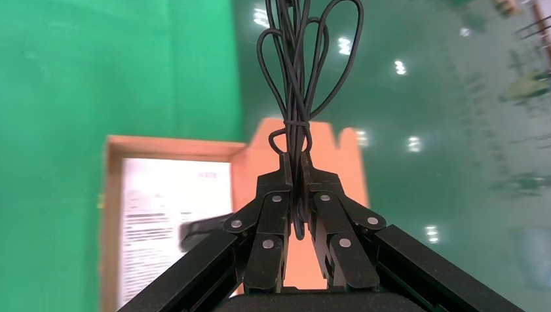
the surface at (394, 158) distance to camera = 70.2 centimeters.
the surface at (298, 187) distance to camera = 14.5 centimeters.
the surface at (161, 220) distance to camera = 37.1 centimeters.
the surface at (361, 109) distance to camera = 68.2 centimeters.
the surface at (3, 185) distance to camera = 29.4 centimeters.
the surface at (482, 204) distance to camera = 92.2 centimeters.
